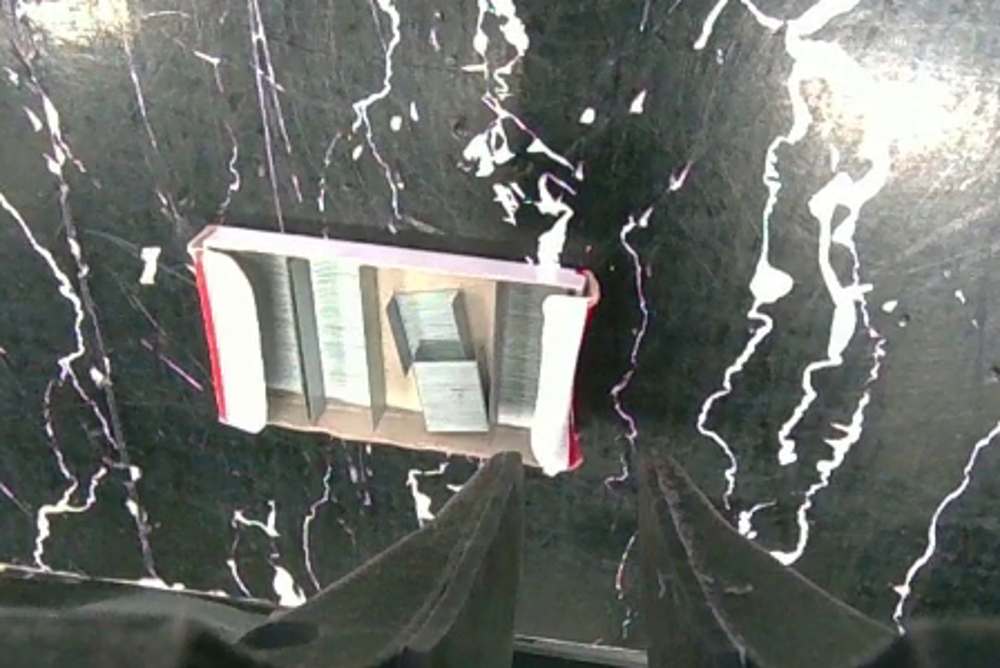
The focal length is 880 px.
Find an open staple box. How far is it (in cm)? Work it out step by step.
Pixel: (391, 358)
Opposite edges: (203, 318), (576, 370)
Size in pixels = sqrt((576 - 203)**2 + (370 - 318)**2) = 377 px
Actual size ~ 6.7 cm
Depth = focal length * actual size / size in pixels = 880 * 6.7 / 377 = 15.6 cm
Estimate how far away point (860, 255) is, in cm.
15.0
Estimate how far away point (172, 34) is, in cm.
14.0
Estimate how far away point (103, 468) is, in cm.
19.3
